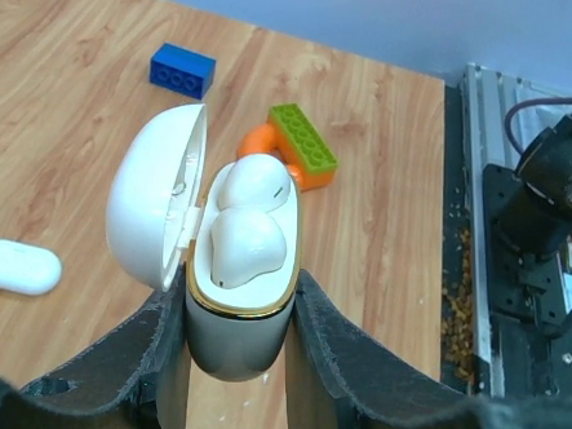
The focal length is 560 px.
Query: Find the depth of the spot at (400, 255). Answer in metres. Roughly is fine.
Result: Somewhere near 0.54 m.
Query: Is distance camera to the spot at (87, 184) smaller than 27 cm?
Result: no
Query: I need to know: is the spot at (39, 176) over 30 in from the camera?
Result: no
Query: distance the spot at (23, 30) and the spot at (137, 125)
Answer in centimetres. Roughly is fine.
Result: Approximately 21 cm.
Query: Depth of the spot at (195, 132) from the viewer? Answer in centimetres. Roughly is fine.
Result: The depth is 12 cm.
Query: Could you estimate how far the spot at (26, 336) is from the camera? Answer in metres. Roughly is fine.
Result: The depth is 0.40 m.
